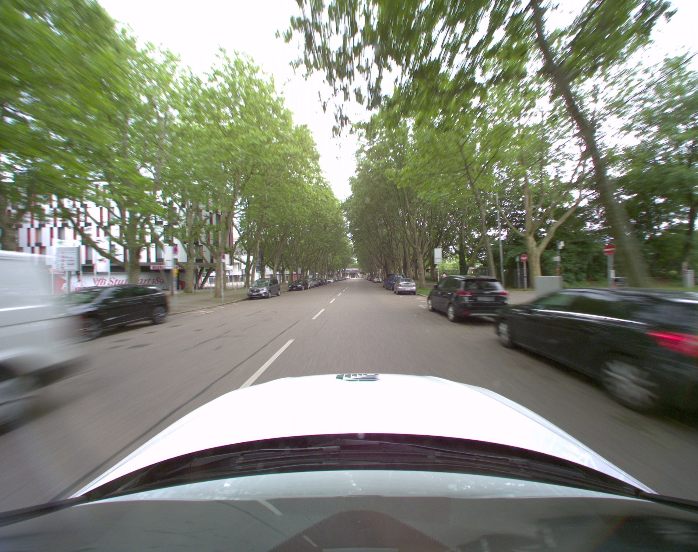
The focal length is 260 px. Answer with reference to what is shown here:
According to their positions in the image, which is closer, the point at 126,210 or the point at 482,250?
the point at 126,210

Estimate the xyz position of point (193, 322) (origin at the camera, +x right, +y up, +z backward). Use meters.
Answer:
(-6.06, -1.80, -9.88)

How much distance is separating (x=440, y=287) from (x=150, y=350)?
9.51 m

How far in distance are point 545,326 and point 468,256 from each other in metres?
37.7

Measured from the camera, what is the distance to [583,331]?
3.77 metres

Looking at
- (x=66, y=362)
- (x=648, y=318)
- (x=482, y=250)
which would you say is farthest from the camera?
(x=482, y=250)

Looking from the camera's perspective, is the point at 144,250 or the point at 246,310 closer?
the point at 246,310

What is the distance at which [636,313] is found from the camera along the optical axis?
3189 millimetres

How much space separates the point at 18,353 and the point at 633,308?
7.18 metres

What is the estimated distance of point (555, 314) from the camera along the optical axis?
14.3 feet

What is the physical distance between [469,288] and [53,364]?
919 cm

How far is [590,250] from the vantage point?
2065cm

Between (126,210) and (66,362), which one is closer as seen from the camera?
(66,362)

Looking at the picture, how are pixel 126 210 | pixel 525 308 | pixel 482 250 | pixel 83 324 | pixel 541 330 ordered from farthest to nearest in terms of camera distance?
pixel 482 250, pixel 126 210, pixel 525 308, pixel 541 330, pixel 83 324

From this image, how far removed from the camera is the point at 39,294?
123 inches

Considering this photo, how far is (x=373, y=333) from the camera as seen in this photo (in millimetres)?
7047

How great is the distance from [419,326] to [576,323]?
4.26 m

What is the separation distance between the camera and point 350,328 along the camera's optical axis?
767 centimetres

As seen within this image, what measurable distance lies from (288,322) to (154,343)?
3598mm

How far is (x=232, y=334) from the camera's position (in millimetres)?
7203

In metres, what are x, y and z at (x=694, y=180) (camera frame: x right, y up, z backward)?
(21.53, 5.86, -16.49)

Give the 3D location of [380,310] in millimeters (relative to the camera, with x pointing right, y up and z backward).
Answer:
(1198, -1612, -11975)

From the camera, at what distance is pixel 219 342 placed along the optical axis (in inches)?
250
